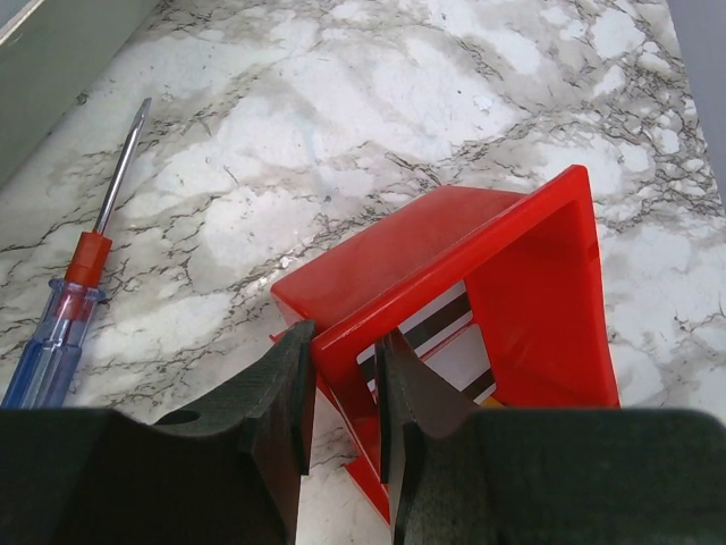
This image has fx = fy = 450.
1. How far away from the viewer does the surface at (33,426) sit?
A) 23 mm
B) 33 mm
B
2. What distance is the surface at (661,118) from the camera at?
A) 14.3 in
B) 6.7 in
A
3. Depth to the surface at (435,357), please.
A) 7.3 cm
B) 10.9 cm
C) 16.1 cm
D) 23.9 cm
D
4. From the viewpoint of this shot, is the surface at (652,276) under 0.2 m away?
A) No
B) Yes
A
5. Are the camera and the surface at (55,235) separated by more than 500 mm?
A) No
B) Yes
A
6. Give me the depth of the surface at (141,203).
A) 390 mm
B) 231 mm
B
